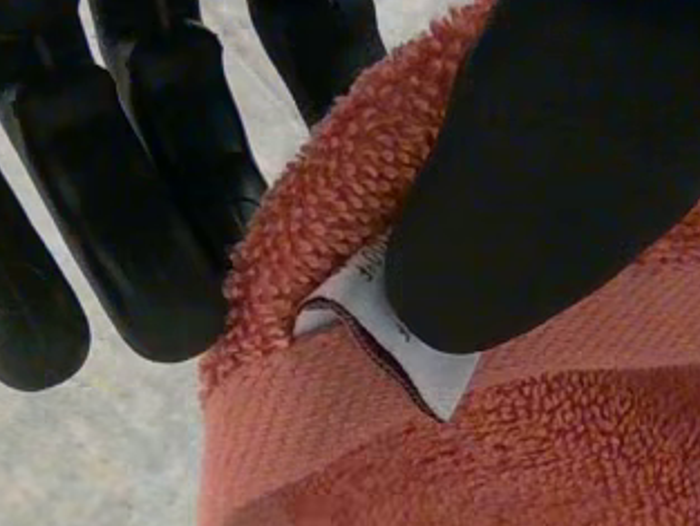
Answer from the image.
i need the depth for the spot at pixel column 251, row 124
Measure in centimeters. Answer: 63.1 centimeters.
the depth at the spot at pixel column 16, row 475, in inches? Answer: 22.4 inches.
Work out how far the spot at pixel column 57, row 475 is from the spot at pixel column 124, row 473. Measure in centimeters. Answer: 4.6 centimeters.
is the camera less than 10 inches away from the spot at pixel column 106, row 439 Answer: No.
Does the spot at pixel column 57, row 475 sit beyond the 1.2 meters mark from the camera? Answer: No.
